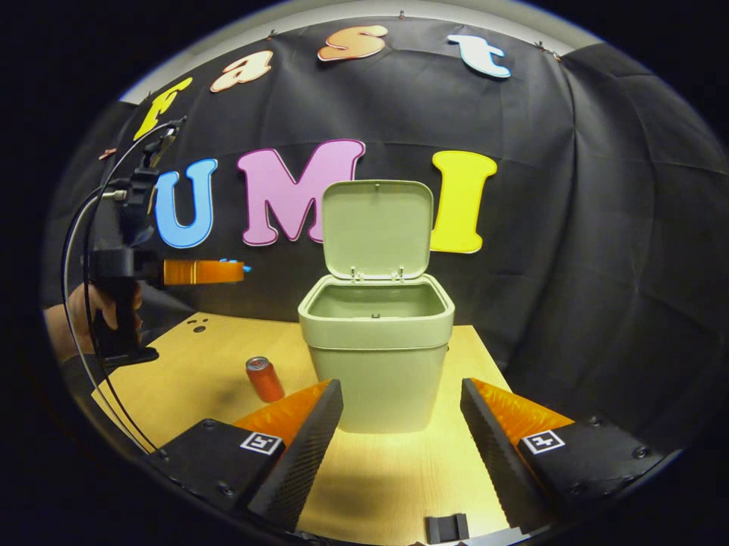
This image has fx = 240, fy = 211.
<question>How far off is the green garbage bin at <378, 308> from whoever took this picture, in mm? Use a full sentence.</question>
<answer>Along the camera's viewing axis, the green garbage bin at <378, 308> is 499 mm out.</answer>
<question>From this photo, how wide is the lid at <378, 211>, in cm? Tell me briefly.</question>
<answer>In reality, the lid at <378, 211> is 19.1 cm wide.</answer>
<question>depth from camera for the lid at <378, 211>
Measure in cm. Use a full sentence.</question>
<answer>The camera is separated from the lid at <378, 211> by 40.0 cm.</answer>
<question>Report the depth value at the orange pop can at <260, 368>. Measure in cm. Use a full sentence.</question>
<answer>The orange pop can at <260, 368> has a depth from the camera of 39.0 cm.</answer>
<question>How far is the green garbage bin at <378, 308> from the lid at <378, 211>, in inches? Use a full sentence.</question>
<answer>The green garbage bin at <378, 308> and the lid at <378, 211> sit about 8.8 in from each other.</answer>
